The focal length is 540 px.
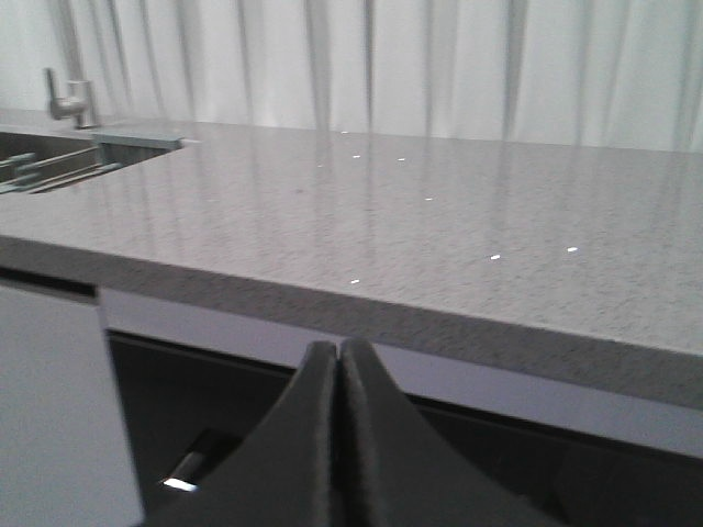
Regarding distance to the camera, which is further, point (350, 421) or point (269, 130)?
point (269, 130)

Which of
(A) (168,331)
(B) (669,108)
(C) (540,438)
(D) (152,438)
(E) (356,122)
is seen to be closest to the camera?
(C) (540,438)

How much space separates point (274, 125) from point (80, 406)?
2.204 ft

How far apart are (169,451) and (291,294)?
27.6 centimetres

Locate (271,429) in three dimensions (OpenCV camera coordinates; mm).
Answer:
(-10, 29, 81)

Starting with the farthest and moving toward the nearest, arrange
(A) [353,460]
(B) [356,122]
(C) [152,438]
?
(B) [356,122] → (C) [152,438] → (A) [353,460]

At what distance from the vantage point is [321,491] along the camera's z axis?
0.214 feet

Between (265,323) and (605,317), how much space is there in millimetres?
268

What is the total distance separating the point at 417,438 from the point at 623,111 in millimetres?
933

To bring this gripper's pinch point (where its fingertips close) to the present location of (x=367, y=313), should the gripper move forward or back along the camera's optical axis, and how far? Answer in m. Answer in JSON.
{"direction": "forward", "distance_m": 0.304}

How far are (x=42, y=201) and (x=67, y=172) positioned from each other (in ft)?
1.264

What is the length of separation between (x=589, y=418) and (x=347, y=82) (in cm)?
78.3

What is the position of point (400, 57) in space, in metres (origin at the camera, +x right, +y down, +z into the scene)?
(0.111, -0.321, 0.967)

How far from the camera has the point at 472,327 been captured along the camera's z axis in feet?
1.297

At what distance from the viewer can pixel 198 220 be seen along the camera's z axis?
0.590 m

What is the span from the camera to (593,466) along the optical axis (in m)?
0.410

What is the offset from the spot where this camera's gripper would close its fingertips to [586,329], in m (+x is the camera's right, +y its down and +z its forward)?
(0.168, 0.032, 0.251)

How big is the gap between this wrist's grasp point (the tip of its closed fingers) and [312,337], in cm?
34.3

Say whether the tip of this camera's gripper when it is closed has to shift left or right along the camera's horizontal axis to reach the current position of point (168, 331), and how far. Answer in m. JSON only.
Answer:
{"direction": "left", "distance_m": 0.162}

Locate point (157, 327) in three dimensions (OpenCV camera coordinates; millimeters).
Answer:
(-174, 86, 526)

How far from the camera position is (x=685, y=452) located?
37.7 centimetres

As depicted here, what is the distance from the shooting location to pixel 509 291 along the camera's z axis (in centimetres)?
42.7

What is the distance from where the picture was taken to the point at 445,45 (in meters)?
0.952

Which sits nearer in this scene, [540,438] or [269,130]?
[540,438]

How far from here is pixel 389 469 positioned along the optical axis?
2.76 inches

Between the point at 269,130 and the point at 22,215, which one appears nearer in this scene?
the point at 22,215

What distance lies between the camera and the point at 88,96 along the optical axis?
1.088m
